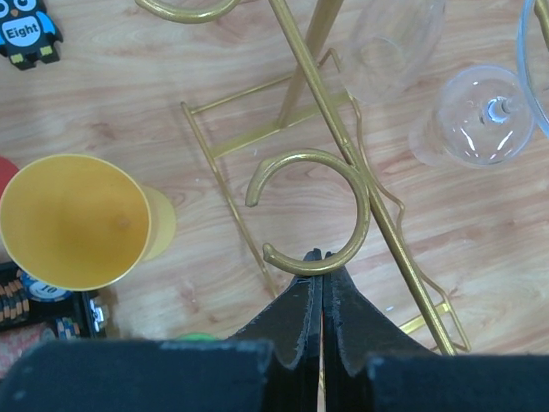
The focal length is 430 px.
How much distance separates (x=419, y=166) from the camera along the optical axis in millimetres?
468

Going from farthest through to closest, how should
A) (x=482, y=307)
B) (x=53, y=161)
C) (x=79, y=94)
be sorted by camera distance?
(x=482, y=307) > (x=79, y=94) > (x=53, y=161)

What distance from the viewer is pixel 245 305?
17.43 inches

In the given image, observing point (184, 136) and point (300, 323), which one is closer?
point (300, 323)

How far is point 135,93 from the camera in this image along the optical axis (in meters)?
0.443

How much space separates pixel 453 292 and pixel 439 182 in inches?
4.92

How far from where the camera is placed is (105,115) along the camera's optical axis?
44.0 centimetres

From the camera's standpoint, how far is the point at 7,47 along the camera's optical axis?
16.39 inches

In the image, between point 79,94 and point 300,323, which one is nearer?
point 300,323

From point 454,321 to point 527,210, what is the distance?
159mm

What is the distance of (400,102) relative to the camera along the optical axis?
0.469 m

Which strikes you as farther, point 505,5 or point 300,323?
point 505,5

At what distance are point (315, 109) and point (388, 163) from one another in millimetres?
99

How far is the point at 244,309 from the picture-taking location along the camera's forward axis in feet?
1.453

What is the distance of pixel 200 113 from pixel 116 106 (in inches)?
3.11

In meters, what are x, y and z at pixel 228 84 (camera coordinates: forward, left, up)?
(0.452, 0.046, 0.124)

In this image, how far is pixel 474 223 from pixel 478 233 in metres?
0.013

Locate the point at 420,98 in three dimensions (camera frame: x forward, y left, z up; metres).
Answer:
(0.472, -0.164, 0.121)

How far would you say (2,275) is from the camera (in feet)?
1.295

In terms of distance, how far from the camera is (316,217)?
0.454 m

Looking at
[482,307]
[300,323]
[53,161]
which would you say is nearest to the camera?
[300,323]

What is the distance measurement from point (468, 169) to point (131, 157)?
361 millimetres

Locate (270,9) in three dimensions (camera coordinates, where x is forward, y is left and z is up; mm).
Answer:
(459, 3, 207)
